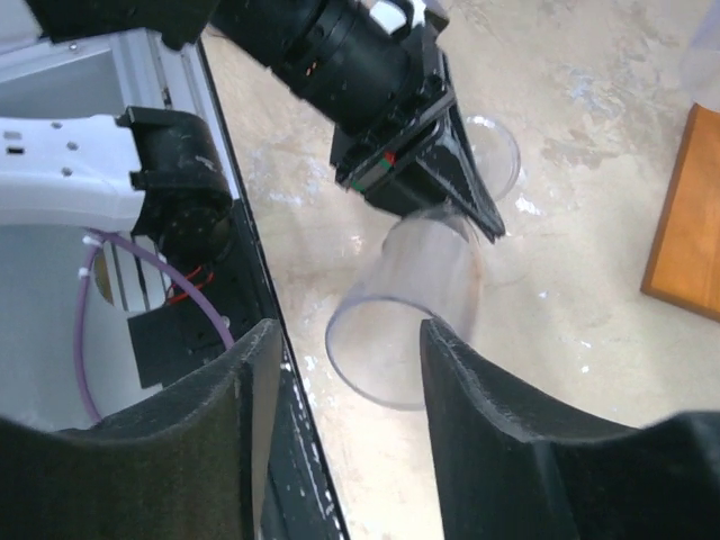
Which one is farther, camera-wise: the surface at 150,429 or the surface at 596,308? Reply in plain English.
That would be the surface at 596,308.

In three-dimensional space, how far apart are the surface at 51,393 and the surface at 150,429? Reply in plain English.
The distance is about 0.429 m.

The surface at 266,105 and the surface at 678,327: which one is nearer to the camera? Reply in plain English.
Pretty sure it's the surface at 678,327.

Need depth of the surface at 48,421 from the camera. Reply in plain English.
Estimated at 0.406 m.

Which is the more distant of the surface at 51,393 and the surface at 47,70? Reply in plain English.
The surface at 47,70.

